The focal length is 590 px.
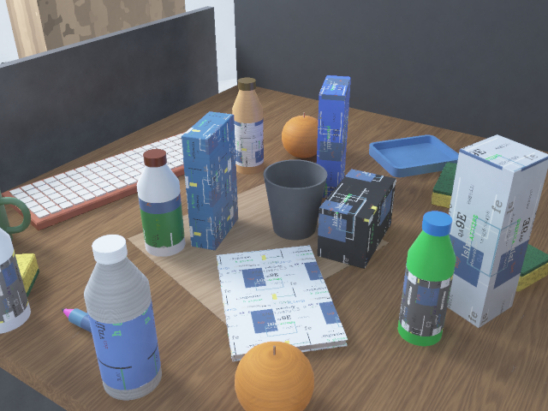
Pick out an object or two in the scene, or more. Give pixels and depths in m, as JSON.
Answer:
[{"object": "cup", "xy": [294, 203], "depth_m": 0.815}, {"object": "box", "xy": [211, 179], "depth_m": 0.778}, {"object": "bottle", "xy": [160, 205], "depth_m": 0.784}]

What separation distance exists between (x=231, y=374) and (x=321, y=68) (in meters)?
0.856

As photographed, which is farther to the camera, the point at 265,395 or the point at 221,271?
the point at 221,271

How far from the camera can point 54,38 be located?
1703mm

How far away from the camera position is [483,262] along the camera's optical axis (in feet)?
2.161

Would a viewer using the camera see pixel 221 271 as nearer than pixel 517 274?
No

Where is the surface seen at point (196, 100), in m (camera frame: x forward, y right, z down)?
(1.483, -0.195, -0.264)

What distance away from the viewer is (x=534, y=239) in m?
0.860

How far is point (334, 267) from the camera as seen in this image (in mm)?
800

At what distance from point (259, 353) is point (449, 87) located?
0.805m

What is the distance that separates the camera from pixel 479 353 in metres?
0.661

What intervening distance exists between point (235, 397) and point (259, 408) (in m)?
0.069

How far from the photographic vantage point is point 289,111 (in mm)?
1302

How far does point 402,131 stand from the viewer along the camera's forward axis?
1.206 meters

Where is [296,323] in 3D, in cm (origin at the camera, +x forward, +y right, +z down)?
(69.0, 2.7, 13.9)

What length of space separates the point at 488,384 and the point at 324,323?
0.191 m

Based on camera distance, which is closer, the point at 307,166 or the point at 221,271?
the point at 221,271

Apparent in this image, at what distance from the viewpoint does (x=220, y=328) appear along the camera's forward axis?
0.701m
